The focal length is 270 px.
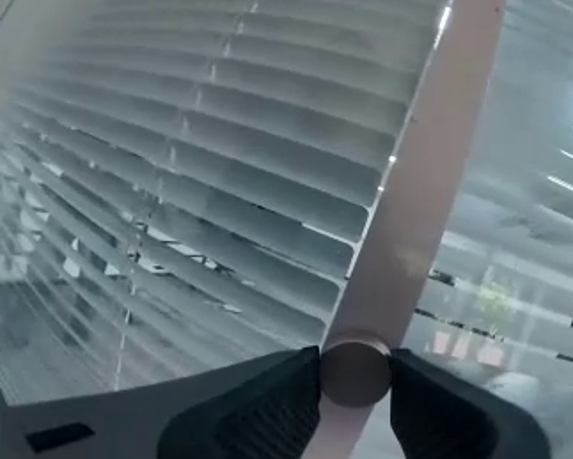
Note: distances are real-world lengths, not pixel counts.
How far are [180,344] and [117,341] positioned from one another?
64 mm

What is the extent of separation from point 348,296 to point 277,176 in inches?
3.01

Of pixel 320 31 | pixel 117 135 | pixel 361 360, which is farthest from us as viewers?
pixel 117 135

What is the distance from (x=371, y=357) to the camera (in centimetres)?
9.4

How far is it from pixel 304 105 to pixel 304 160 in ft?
0.11

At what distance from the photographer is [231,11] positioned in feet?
0.57

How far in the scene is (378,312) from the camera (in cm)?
10.0

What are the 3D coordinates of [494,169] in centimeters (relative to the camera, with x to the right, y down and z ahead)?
(11.1, -3.3, 11.5)

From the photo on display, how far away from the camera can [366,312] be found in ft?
0.33

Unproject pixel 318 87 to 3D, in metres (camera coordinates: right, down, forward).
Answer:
(0.016, -0.082, 0.142)

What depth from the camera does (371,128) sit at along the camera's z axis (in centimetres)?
13.1

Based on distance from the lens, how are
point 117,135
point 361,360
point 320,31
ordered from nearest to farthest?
1. point 361,360
2. point 320,31
3. point 117,135

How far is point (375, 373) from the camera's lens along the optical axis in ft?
0.31

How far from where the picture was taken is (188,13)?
0.615 feet

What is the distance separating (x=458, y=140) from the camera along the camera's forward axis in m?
0.09

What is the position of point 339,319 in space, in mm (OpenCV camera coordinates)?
(20, 37, 104)

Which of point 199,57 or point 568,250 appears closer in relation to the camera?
point 568,250

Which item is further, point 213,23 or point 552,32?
point 213,23

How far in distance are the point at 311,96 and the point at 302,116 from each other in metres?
0.01

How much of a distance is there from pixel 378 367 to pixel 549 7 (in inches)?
10.19

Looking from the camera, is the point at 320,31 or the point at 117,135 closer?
the point at 320,31

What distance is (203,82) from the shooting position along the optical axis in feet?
0.57

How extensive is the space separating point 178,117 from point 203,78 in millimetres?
32
